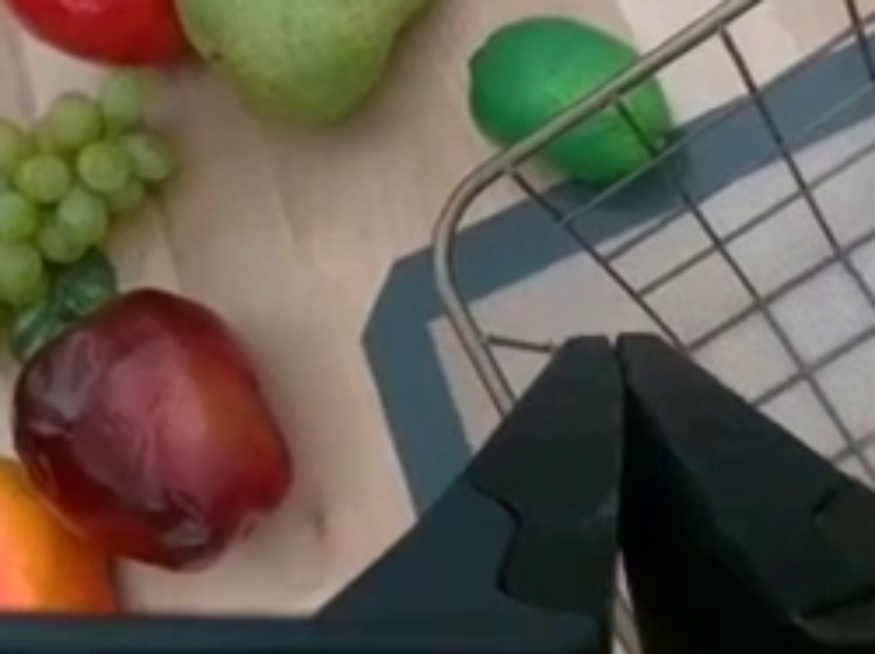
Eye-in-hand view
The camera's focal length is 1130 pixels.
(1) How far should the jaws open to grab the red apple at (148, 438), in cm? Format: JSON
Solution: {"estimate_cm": 7.1}
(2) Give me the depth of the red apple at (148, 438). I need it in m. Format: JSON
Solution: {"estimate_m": 0.337}
